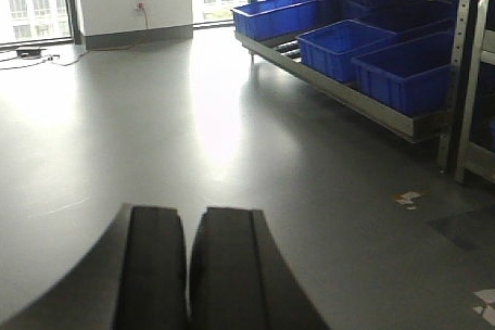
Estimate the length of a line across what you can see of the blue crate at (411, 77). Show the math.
Real size ≈ 34.5 cm
Endpoints: (361, 91), (448, 68)
Apparent size = √((448 − 361)² + (91 − 68)²) = 90 px
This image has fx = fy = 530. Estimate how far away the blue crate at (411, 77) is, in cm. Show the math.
Distance = focal length × real size / apparent size = 530 × 34.5 / 90 = 203.2 cm
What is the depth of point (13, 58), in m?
4.117
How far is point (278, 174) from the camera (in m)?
2.130
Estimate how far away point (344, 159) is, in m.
2.209
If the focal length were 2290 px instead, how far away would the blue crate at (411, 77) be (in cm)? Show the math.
Distance = focal length × real size / apparent size = 2290 × 34.5 / 90 = 877.8 cm
